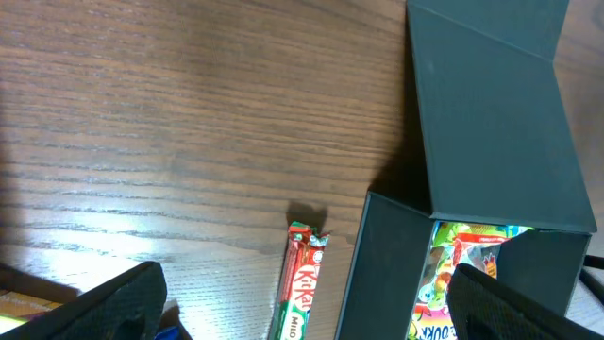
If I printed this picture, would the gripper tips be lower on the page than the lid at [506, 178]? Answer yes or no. yes
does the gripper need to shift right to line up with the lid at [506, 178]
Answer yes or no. yes
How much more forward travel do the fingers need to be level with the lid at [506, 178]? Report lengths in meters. ~0.147 meters
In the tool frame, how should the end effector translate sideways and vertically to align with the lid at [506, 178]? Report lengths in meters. 0.163 meters right, 0.042 meters down
